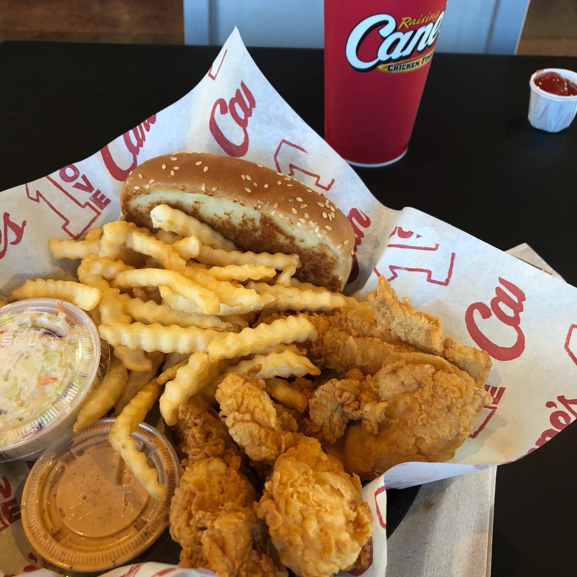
The crinkle-cut french fry at (228, 350): more than 20 inches from the lens or not?
[A] No [B] Yes
[A]

Farther one, the fried chicken tender at (412, 419) or the spot at pixel (338, 188)?
[A] the spot at pixel (338, 188) [B] the fried chicken tender at (412, 419)
[A]

What depth would a depth sensor at the camera report for the clear plastic cup lid at (96, 499)?
[A] 12.0 inches [B] 7.5 inches [C] 19.3 inches
[A]

Measure the straight-line distance from the fried chicken tender at (412, 419) to the clear plastic cup lid at (96, 499).
[A] 5.3 inches [B] 2.5 inches [C] 1.1 inches
[A]

is the camera less than 7 inches away from the spot at pixel (326, 322)
[A] No [B] Yes
[A]

Depth to the spot at pixel (104, 279), please.
[A] 13.6 inches [B] 8.1 inches
[A]

What distance is the spot at pixel (521, 368) from the camera at?
[A] 18.1 inches [B] 5.9 inches [C] 12.5 inches [D] 8.6 inches
[C]

